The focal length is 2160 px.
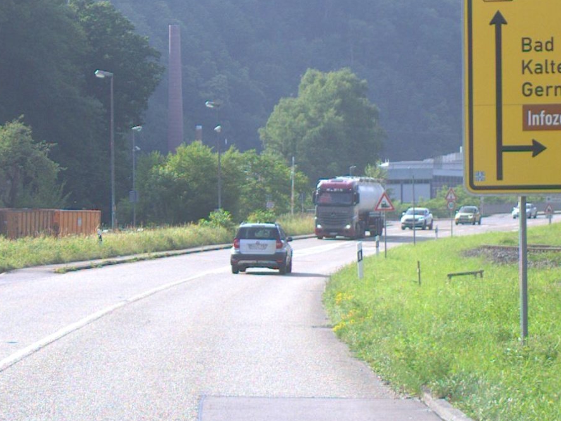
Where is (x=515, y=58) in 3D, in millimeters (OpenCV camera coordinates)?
(2333, -1497, 21726)

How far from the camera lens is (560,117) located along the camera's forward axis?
21.7m

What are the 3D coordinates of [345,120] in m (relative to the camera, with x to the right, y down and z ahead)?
(0.65, -0.90, 21.83)

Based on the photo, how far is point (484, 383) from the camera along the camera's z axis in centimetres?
1923

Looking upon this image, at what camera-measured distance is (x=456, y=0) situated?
2174 centimetres

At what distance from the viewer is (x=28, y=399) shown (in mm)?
19549

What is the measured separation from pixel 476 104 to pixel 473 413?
454cm

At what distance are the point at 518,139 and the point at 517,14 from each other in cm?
124

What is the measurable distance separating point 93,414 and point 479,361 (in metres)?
4.77

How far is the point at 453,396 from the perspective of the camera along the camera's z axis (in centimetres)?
1928

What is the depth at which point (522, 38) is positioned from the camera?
21690 millimetres

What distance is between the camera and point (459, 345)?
2362 cm

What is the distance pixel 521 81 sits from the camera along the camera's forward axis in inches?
854

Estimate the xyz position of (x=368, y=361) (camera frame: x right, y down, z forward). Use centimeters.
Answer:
(106, 181, 2630)

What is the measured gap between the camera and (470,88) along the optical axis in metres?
21.7
